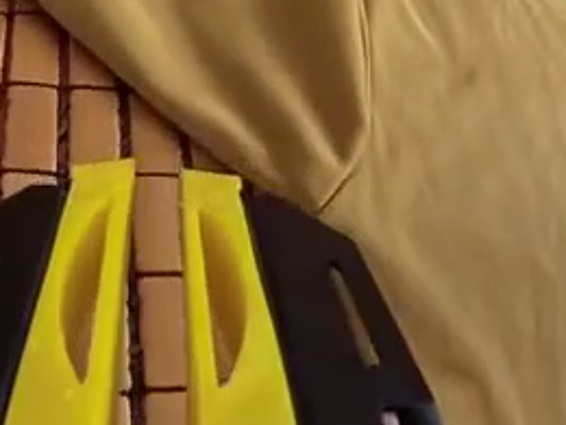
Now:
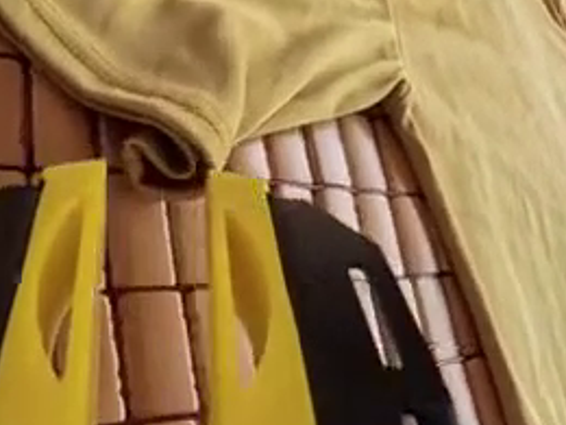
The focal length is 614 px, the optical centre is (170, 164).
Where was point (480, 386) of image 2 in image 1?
out of view
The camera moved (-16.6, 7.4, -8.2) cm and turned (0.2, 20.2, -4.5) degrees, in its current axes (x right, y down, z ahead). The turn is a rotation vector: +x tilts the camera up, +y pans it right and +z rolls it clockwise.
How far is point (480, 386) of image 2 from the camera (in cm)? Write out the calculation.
In image 1: out of view, so can't triangulate
Estimated depth ≈ 29.5 cm
